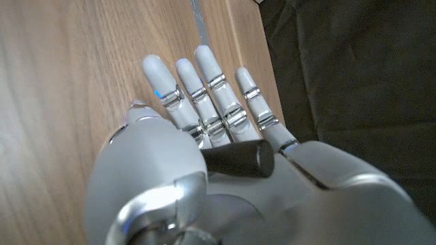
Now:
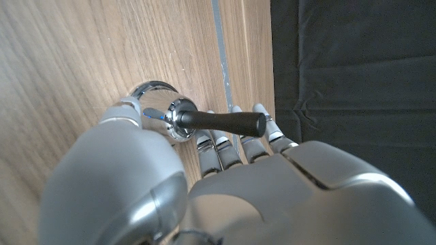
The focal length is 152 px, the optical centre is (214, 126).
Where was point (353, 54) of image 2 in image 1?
[378, 116]
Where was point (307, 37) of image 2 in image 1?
[319, 101]
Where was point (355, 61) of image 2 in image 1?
[384, 123]
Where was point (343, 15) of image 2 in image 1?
[353, 80]
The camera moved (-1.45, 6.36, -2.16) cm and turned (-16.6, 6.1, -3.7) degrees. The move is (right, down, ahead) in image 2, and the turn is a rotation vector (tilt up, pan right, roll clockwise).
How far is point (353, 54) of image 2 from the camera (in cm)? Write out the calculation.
Same point in image 1: (378, 116)
Lens distortion: small, but non-square pixels can throw off triangulation
Estimated depth ≈ 35.8 cm
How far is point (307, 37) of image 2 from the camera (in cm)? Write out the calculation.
Same point in image 1: (319, 101)
Lens distortion: small, but non-square pixels can throw off triangulation
Estimated depth ≈ 39.9 cm
